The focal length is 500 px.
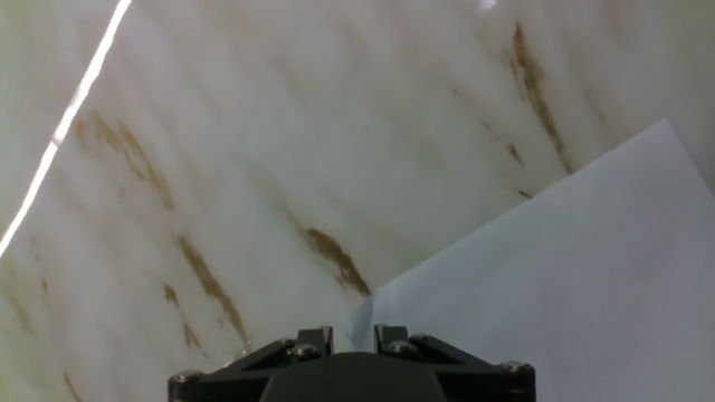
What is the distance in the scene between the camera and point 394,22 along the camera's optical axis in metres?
0.273

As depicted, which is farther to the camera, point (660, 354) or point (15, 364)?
point (15, 364)

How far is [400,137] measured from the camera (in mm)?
278

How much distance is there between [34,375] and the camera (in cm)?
30.2

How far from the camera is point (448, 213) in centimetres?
27.9

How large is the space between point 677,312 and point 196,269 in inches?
10.56

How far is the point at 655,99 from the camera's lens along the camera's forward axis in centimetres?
26.8

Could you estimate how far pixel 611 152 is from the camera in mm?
271

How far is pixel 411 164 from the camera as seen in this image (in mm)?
279

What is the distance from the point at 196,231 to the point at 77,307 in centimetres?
8.5

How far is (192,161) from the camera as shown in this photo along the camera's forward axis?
0.286 meters

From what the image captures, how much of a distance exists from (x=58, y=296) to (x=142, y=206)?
0.075 meters

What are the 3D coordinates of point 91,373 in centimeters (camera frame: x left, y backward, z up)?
(15.9, -30.0, -10.5)

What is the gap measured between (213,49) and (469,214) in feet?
0.553

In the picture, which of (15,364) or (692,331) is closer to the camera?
(692,331)

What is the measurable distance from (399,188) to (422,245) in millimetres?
35

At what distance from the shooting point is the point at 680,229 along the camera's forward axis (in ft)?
0.893

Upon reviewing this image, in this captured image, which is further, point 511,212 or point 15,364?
point 15,364

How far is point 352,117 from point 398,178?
0.137 feet

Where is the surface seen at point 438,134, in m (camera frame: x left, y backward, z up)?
(-0.043, -0.276, 0.034)

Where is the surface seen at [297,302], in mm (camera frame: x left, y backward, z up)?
(36, -289, -60)
